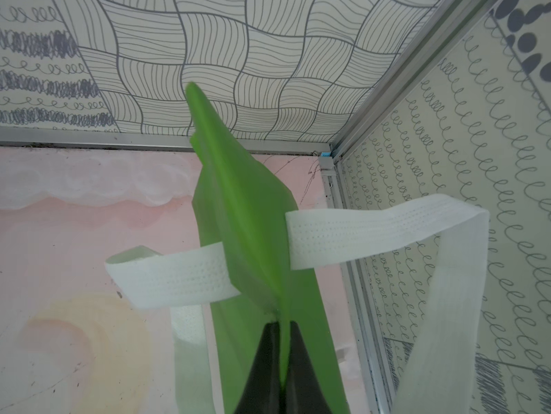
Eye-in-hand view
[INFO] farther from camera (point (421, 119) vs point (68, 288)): point (421, 119)
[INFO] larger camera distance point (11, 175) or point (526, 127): point (11, 175)
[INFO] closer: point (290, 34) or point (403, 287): point (290, 34)
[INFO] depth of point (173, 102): 32.8 cm
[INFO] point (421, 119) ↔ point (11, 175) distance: 54.6 cm
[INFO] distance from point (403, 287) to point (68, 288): 44.9 cm
